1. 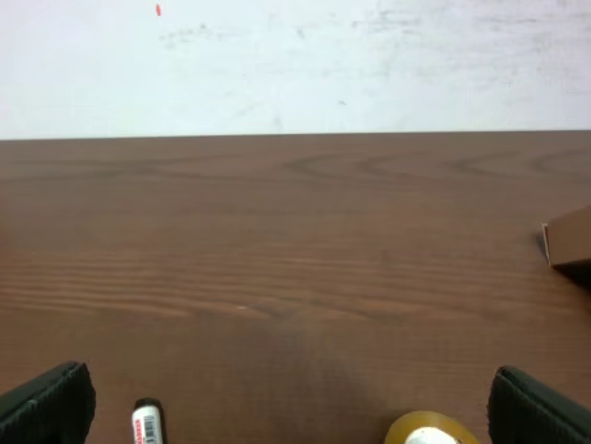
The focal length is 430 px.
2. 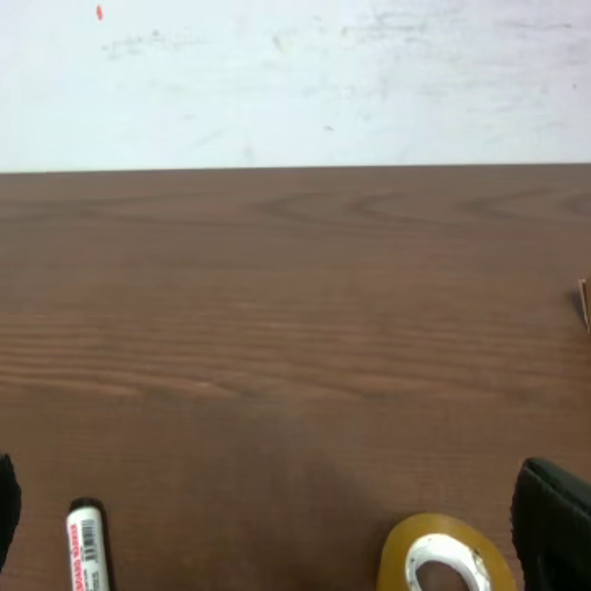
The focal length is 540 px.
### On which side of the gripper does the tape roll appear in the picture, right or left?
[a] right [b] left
a

